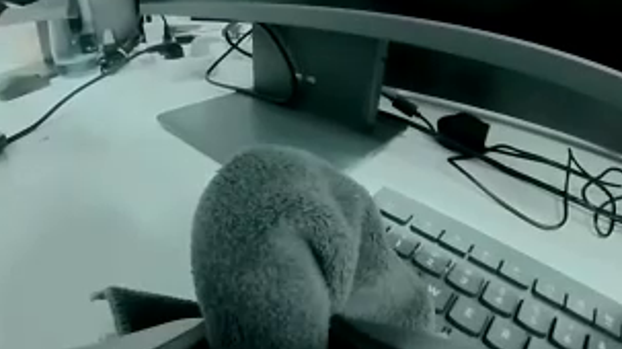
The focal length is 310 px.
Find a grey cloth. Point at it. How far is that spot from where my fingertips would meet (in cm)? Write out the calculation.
Where the fingertips would meet: pixel (255, 315), depth ≈ 10.7 cm
Grey cloth: pixel (292, 251), depth ≈ 9.4 cm
Forward = object depth - fingertip depth = 9.4 - 10.7 = -1.3 cm
Right of the fingertips ≈ 1.3 cm
Down from the fingertips ≈ -2.8 cm
Distance = sqrt(forward^2 + right^2 + down^2) = sqrt((-1.3)^2 + 1.3^2 + (-2.8)^2) = 3.3 cm
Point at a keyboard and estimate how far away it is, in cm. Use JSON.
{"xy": [491, 294], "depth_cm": 12.4}
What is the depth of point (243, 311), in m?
0.09
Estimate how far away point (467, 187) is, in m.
0.24
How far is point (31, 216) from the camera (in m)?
0.20
